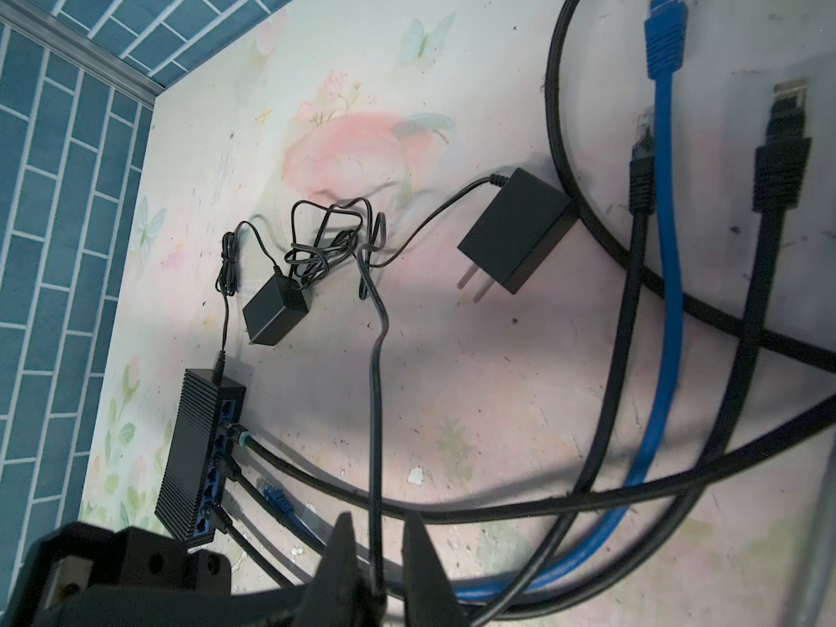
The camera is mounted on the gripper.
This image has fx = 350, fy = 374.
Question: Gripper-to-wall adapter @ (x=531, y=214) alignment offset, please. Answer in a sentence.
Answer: The horizontal and vertical correction to target the wall adapter @ (x=531, y=214) is 8.0 centimeters to the right and 5.6 centimeters up.

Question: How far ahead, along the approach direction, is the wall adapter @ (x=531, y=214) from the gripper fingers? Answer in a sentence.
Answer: The approach-axis offset between the TCP and the wall adapter @ (x=531, y=214) is 11.7 centimeters.

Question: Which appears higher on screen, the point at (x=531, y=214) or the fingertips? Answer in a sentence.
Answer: The point at (x=531, y=214) is higher in the image.

